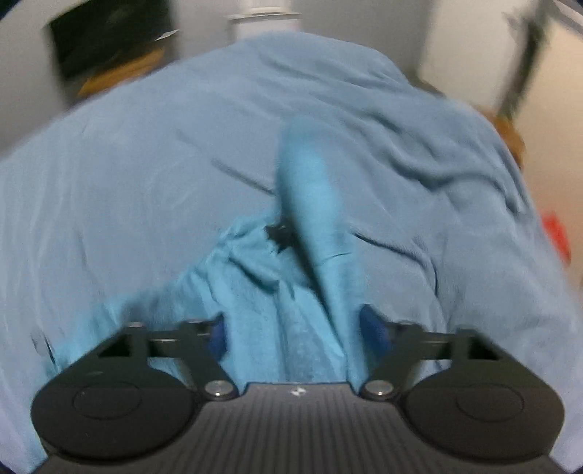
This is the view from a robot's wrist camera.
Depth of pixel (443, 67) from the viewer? I'd estimate 1709 mm.
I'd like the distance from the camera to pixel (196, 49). Estimated at 1322 mm.
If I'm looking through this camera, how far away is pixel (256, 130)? 497 mm, roughly.
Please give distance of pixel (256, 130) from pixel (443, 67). They're about 2198 mm apart.
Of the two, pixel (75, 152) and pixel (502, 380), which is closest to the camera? Pixel (502, 380) is closer.
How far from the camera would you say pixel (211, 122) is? That's 515 mm.
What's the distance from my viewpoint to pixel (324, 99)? Maybe 559 mm.
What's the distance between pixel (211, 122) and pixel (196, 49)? I get 1343 mm.
